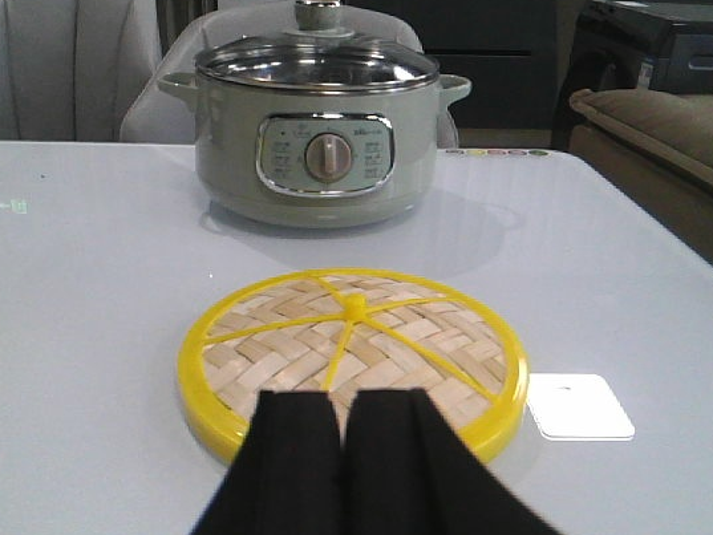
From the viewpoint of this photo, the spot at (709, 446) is 39 centimeters away.
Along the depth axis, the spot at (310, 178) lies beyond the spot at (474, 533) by 49 centimeters.
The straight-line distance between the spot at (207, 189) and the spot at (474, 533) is 58 centimeters.
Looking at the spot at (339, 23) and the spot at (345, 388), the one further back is the spot at (339, 23).
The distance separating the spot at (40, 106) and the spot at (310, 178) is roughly 115 centimeters.
